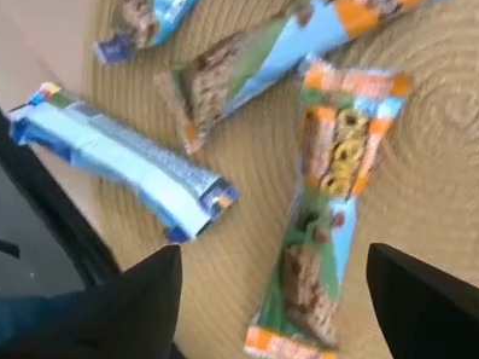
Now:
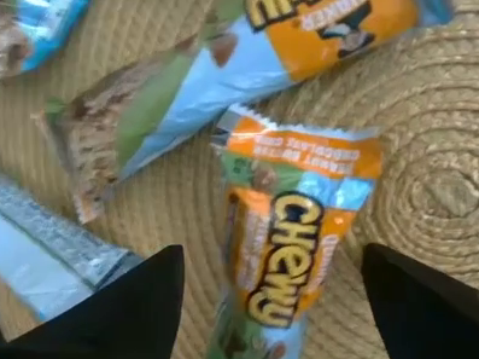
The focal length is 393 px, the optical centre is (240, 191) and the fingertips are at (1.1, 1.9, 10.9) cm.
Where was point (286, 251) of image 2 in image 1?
[346, 145]
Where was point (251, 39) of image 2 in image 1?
[323, 9]
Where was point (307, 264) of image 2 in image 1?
[360, 153]
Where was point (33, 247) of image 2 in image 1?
[155, 169]
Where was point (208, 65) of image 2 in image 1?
[294, 27]
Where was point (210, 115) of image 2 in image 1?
[292, 63]
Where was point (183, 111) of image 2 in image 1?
[276, 59]
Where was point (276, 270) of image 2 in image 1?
[340, 157]
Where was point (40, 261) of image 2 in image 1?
[161, 178]
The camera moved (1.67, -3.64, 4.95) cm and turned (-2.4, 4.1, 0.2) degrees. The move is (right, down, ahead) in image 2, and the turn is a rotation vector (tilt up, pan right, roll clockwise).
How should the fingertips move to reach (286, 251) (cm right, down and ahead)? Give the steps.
Match in image 1: (346, 145)
Lens distortion: small
With the camera's turn undone = (346, 145) rotated by (2.4, -4.1, -0.2) degrees = (317, 129)
Parallax in y = 129 - 251 = -122 px
Pixels from centre = 129 - 191 = -62 px
Depth = (focal length * move down - pixels from centre * move ahead) / parallax = (393 * (-3.64) - (-62) * 4.95) / (-122) = (-1430.52 - (-306.9)) / (-122) = -1123.62 / (-122) = 9.2 cm
Right of the camera = (x - centre x) * depth / focal length = (286 - 240) * 9.2 / 393 = 1.1 cm
Down from the camera = (y - centre y) * depth / focal length = (251 - 191) * 9.2 / 393 = 1.4 cm
Offset = (right, down, depth) - fingertips = (1.1, 1.4, 9.2) - (1.1, 1.9, 10.9) = (0.0, -0.5, -1.7) cm
Between the fingers? maybe
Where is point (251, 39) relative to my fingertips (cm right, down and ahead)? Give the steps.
Match in image 1: (323, 9)
Lens distortion: small
With the camera's turn undone = (323, 9) rotated by (2.4, -4.1, -0.2) degrees = (295, -9)
Parallax in y = -9 - 39 = -48 px
Pixels from centre = -9 - 191 = -200 px
Depth = (focal length * move down - pixels from centre * move ahead) / parallax = (393 * (-3.64) - (-200) * 4.95) / (-48) = (-1430.52 - (-990)) / (-48) = -440.52 / (-48) = 9.2 cm
Right of the camera = (x - centre x) * depth / focal length = (251 - 240) * 9.2 / 393 = 0.3 cm
Down from the camera = (y - centre y) * depth / focal length = (39 - 191) * 9.2 / 393 = -3.6 cm
Offset = (right, down, depth) - fingertips = (0.3, -3.6, 9.2) - (1.1, 1.9, 10.9) = (-0.8, -5.5, -1.7) cm
Between the fingers? no
